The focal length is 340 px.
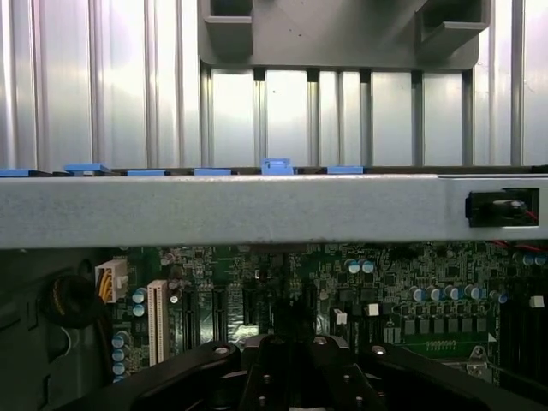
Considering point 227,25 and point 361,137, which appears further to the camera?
point 361,137

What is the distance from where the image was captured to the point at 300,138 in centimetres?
25.0

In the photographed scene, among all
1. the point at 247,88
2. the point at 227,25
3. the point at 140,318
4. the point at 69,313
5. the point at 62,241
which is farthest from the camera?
the point at 247,88

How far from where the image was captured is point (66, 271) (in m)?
0.190

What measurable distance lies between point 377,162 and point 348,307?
0.357ft

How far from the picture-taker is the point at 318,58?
0.803ft

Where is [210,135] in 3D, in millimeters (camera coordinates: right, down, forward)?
(-46, -54, 248)

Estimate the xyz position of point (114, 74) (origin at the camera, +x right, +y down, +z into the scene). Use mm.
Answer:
(-115, -98, 242)

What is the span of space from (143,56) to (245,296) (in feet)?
0.614

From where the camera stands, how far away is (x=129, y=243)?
0.261 feet

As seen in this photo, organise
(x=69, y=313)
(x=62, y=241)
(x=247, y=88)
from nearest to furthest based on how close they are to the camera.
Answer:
(x=62, y=241) < (x=69, y=313) < (x=247, y=88)

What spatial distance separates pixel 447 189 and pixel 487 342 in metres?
0.216

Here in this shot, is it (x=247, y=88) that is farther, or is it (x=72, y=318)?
(x=247, y=88)

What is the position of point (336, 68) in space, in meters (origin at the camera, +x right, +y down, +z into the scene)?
(0.047, -0.104, 0.249)

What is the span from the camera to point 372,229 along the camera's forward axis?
0.083 metres

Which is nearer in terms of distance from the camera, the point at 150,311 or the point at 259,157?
the point at 150,311

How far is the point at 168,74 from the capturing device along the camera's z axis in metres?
0.244

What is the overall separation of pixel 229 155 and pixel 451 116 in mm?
172

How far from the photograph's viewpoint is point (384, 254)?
0.235 meters

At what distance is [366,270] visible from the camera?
0.226 meters

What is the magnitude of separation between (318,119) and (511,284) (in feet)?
0.603

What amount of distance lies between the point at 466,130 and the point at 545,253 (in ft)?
0.344

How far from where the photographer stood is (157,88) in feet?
0.801
